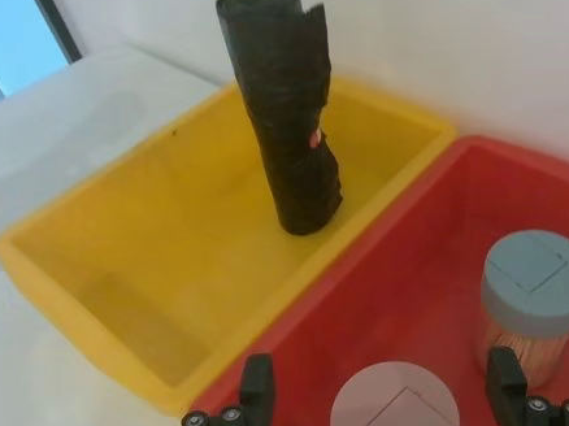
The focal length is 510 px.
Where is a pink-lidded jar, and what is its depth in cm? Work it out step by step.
Location: (395, 422)
Edge pixels: (330, 417), (458, 415)
Size in pixels = √((458 − 330)² + (417 − 415)²) = 128 px
Actual size ≈ 5.3 cm
Depth = focal length × actual size ÷ size in pixels = 510 × 5.3 ÷ 128 = 21.1 cm
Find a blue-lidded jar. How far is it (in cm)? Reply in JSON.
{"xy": [535, 291], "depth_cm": 24.3}
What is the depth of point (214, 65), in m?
0.551
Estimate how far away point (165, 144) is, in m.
0.393
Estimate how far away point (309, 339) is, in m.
0.285
